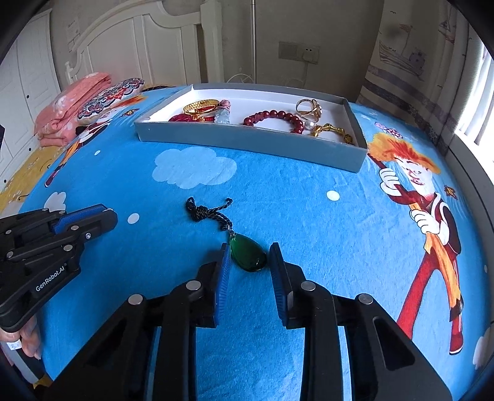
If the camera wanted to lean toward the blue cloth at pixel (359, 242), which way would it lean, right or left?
Right

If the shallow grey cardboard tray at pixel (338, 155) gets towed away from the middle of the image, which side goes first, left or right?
Right

